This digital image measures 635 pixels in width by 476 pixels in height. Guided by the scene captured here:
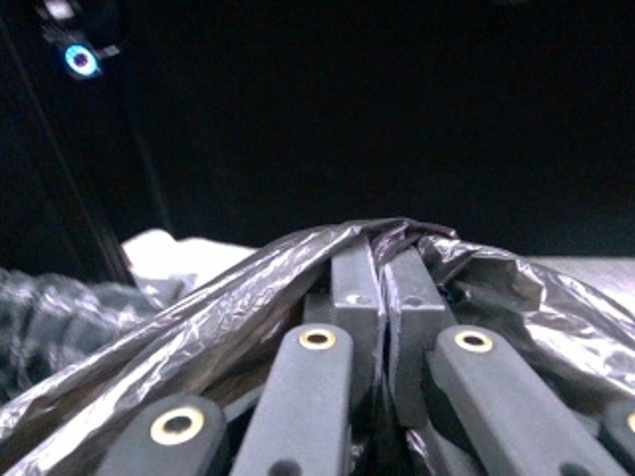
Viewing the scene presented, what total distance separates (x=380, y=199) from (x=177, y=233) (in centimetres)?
65.9

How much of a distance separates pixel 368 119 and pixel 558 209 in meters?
0.559

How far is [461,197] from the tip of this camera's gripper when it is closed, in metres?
1.096

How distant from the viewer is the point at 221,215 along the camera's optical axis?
1.316 meters

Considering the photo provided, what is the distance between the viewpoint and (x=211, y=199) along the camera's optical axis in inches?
50.69

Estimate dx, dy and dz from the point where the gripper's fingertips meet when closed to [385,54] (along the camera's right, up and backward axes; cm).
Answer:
(14.2, 41.6, -84.4)

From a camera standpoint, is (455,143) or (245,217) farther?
(245,217)

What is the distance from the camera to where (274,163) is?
3.836 ft

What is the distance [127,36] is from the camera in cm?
103.5

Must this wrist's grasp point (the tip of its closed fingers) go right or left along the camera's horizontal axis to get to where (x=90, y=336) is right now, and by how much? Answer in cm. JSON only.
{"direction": "left", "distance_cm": 23.0}

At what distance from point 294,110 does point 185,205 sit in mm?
478

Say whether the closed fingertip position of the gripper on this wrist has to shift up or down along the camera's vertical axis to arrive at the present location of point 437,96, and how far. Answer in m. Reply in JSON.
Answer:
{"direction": "up", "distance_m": 0.335}

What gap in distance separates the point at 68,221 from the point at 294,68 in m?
0.722

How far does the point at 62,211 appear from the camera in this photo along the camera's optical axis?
1.143m

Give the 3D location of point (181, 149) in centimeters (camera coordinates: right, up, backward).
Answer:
(-37.5, 24.5, -120.2)

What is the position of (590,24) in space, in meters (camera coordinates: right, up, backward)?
(0.564, 0.442, -0.872)

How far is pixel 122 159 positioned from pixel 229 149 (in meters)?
0.322

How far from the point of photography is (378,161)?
43.77 inches

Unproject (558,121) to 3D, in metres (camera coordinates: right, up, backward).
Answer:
(0.563, 0.271, -0.990)

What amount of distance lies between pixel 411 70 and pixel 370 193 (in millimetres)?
336

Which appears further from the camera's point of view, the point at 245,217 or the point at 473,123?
the point at 245,217

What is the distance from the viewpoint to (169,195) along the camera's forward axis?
1.302m

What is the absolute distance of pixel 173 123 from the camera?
115.7 centimetres

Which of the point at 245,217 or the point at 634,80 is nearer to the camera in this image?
the point at 634,80

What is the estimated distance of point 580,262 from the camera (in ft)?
3.793
